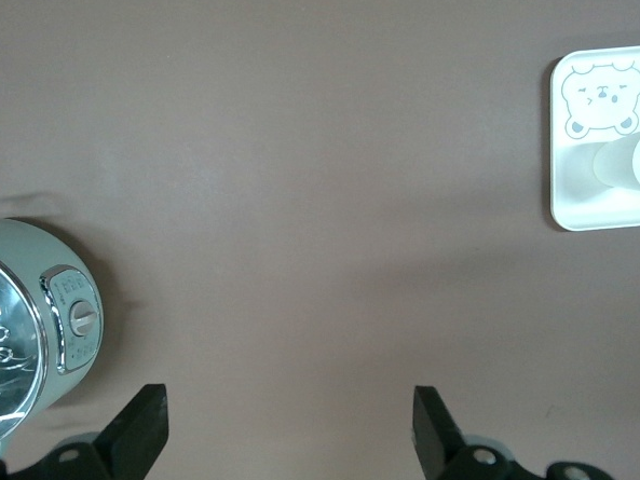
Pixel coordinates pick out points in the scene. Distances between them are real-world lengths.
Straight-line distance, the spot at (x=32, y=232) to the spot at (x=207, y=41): 31.4 centimeters.
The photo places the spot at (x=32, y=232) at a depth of 49.4 centimeters.
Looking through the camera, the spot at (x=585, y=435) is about 58.4 centimeters away.
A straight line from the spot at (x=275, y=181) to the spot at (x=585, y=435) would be 56.0 centimeters long.
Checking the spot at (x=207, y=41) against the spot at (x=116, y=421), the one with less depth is the spot at (x=116, y=421).
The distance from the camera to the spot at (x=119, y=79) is 52.3 centimeters.
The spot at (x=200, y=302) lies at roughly 55.6 centimeters from the camera.
